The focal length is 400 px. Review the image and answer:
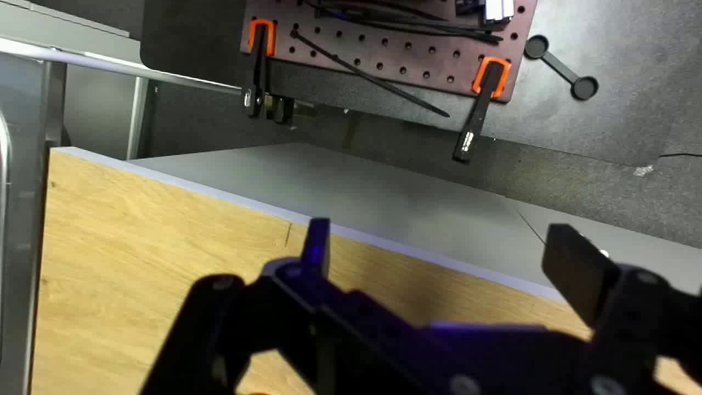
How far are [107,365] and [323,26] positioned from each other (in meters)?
0.484

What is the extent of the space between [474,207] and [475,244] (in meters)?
0.390

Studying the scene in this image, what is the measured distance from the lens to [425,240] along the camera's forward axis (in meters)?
0.501

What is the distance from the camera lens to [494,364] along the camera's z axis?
8.5cm

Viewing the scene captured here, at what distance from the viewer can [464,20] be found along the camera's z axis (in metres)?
0.445

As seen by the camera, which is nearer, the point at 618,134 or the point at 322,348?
the point at 322,348

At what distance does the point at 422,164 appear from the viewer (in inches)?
56.82

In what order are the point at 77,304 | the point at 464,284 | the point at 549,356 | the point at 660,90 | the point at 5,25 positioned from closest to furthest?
the point at 549,356 < the point at 464,284 < the point at 660,90 < the point at 77,304 < the point at 5,25

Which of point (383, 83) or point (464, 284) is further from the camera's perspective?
point (383, 83)

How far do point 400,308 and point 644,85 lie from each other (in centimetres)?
35.2

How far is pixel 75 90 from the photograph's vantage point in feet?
4.004

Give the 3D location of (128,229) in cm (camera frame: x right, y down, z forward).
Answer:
(-25.3, 3.5, 44.9)

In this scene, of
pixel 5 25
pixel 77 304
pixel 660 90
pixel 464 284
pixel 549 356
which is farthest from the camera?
pixel 5 25

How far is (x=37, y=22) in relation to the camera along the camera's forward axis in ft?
3.521

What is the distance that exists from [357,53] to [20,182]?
43.9 centimetres

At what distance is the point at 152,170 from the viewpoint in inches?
18.82

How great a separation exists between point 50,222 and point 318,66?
1.201 feet

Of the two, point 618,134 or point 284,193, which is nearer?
point 618,134

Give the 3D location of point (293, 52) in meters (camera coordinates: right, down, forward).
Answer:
(-0.077, -0.182, 0.501)

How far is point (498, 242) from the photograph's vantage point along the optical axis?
589 millimetres

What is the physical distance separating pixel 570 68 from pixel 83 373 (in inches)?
26.60

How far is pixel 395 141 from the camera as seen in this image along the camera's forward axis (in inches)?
57.05

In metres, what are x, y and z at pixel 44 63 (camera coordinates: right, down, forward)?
(-0.360, -0.156, 0.468)
